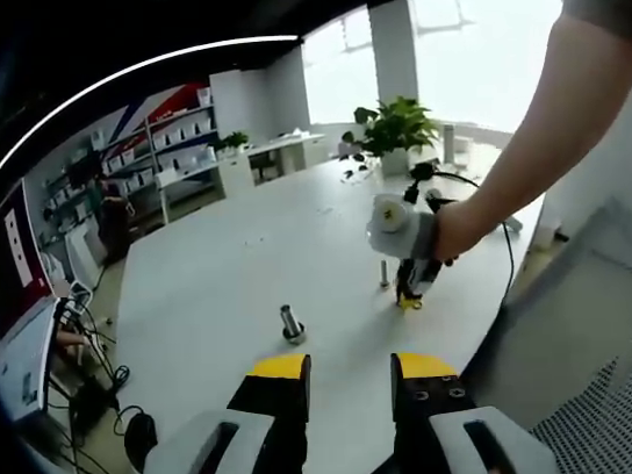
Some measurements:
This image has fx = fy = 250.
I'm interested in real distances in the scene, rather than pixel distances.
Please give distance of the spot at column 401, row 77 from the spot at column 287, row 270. Approx. 2.93m.
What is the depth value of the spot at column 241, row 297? Approx. 0.48m.
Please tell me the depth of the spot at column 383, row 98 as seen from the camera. Approx. 2.74m.
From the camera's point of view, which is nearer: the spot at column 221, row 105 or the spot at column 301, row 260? The spot at column 301, row 260.
